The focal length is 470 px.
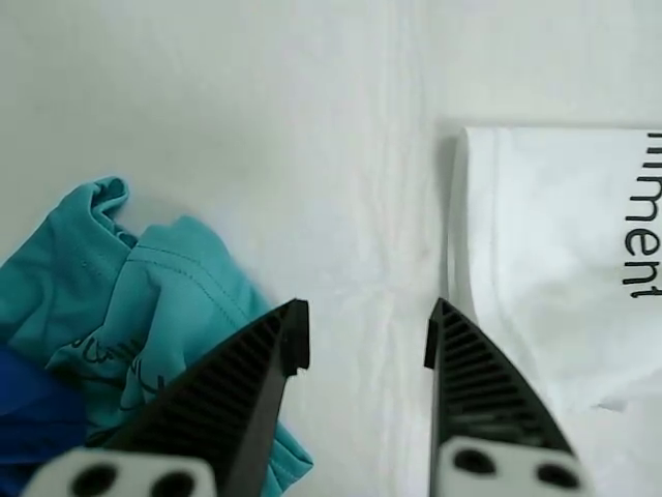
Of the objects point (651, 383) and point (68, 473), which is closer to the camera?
point (68, 473)

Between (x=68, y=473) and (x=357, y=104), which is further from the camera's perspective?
(x=357, y=104)

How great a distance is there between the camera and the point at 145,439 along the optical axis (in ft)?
0.28

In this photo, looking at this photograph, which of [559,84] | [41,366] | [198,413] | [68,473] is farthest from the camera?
[41,366]

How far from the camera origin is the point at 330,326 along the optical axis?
0.741 ft

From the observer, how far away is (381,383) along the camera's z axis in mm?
229

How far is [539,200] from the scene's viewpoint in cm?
20.5

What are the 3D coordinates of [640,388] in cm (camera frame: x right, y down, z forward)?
(14.3, 6.4, 21.6)

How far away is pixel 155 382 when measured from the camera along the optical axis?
184 mm

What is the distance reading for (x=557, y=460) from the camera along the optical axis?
7.4 centimetres

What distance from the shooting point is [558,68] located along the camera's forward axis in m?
0.19

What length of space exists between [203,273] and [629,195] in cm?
18.4

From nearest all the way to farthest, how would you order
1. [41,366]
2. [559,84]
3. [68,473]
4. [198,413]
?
[68,473] → [198,413] → [559,84] → [41,366]

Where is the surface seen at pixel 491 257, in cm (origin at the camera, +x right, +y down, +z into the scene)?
(7.2, 0.4, 21.2)

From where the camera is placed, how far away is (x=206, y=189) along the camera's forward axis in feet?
0.72

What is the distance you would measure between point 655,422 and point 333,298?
161 mm

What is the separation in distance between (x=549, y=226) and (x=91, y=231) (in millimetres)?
198

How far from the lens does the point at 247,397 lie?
0.10 m

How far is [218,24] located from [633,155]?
0.612 feet

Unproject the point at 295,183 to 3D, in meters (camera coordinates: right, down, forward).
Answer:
(-0.017, -0.030, 0.214)

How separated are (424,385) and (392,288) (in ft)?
0.17

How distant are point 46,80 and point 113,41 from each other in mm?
38
